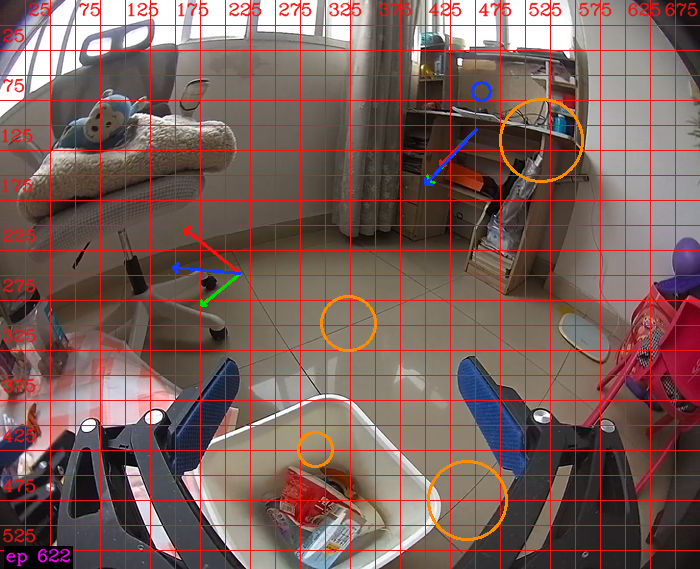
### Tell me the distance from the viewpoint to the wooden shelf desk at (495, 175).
~119.2 centimetres

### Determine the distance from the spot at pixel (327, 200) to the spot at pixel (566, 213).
~127.0 centimetres

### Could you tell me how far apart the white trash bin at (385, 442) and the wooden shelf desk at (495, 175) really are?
~139.8 centimetres

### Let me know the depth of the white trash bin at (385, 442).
~27.2 centimetres

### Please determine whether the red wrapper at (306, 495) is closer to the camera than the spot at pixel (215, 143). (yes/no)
yes

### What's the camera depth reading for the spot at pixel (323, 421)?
~32.9 centimetres

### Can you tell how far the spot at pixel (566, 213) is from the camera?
~94.0 centimetres

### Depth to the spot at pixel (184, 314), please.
~68.4 centimetres

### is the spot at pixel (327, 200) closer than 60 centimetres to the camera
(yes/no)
no

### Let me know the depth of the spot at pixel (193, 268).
~110.7 centimetres

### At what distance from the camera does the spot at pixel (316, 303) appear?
~93.8 centimetres

